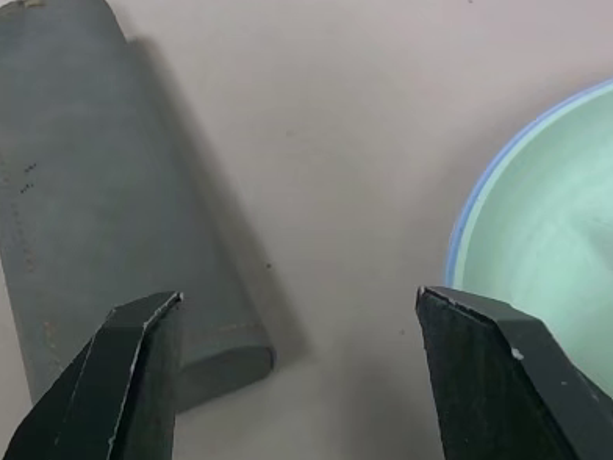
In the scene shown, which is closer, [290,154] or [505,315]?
[505,315]

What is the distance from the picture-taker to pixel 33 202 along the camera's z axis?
0.14 metres

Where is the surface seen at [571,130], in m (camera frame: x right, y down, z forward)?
(0.062, -0.023, 0.152)

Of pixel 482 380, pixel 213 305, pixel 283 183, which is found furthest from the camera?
pixel 283 183

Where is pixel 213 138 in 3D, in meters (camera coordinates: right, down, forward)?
(-0.026, -0.026, 0.172)

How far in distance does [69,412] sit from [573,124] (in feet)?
0.44

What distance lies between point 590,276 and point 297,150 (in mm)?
76

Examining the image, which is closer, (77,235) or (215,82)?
(77,235)

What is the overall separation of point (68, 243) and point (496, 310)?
9.1 centimetres

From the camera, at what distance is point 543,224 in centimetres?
14.6

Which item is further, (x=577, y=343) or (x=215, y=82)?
(x=215, y=82)

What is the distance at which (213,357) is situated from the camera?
4.22 inches

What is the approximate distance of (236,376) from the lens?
0.382ft

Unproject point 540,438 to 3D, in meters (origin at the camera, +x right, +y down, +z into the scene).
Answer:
(0.023, 0.020, 0.062)

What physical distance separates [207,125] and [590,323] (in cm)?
10.8

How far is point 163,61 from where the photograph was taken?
0.19 metres

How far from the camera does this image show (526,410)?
6.4 cm

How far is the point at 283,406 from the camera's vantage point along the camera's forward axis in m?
0.12

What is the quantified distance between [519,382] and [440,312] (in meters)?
0.02

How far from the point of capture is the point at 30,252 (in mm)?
128

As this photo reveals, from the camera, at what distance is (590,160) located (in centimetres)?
15.6

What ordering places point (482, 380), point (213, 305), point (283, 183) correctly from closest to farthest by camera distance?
point (482, 380) → point (213, 305) → point (283, 183)

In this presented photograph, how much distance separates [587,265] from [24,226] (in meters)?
0.13
